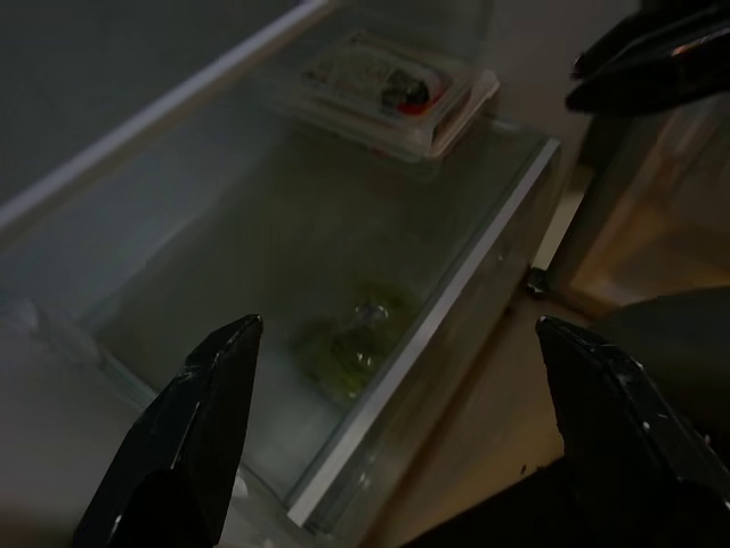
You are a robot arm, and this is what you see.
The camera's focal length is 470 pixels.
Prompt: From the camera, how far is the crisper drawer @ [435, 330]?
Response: 40.2 centimeters

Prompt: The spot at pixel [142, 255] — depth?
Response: 47.9 centimeters

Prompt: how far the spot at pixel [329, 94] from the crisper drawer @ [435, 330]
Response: 26.4 centimeters

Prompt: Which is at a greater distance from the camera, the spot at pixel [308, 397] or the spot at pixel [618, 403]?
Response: the spot at pixel [308, 397]

